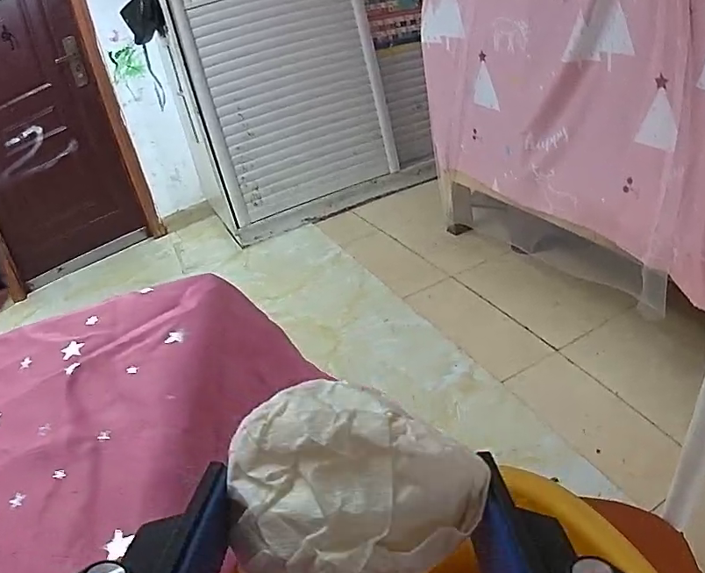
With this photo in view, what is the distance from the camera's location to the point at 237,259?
2.224 m

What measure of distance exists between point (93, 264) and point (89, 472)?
2.692 meters

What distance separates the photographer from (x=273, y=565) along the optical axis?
8.9 cm

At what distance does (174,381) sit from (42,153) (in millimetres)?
2623

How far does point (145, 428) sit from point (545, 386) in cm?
116.9

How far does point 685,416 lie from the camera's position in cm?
102.8

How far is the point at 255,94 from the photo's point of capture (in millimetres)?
2052

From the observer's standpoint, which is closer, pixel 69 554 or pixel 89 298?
pixel 69 554

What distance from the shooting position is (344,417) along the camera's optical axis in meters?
0.102

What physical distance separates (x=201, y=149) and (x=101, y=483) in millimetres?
2185

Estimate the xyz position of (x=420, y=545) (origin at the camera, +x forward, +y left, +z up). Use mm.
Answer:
(90, -13, -47)

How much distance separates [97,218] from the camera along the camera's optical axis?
8.380ft

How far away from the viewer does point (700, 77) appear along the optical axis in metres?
0.916

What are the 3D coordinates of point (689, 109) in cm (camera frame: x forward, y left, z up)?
(96.1, -72.9, 40.3)

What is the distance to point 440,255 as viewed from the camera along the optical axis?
1880 mm

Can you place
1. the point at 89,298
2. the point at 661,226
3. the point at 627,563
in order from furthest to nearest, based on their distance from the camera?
the point at 89,298 → the point at 661,226 → the point at 627,563

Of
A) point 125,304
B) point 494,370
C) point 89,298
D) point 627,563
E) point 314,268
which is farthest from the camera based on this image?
point 89,298

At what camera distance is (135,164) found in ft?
8.178

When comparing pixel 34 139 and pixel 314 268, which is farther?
pixel 34 139

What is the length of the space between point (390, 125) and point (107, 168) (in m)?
1.413

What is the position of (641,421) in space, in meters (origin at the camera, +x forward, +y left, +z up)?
(1.057, -0.653, -0.290)

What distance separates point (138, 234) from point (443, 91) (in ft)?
5.784

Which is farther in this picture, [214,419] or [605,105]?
[605,105]
